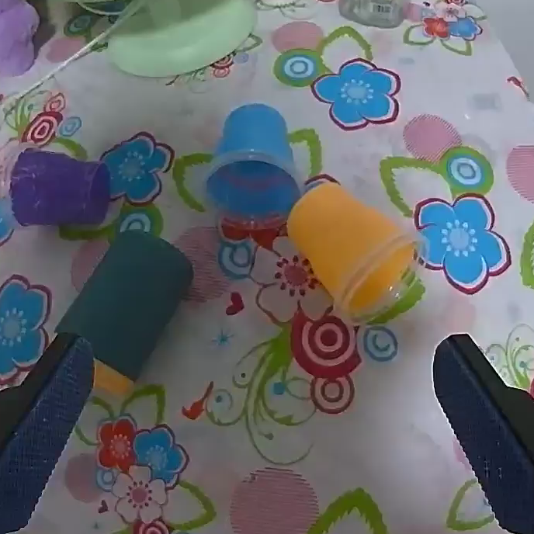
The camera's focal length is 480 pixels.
(1) Toward the flowered cloth at 276,514 in the image: is the blue cup moved up or down?
Solution: Down.
(2) Is the blue cup too wide for a 160mm grip?
Solution: Nope.
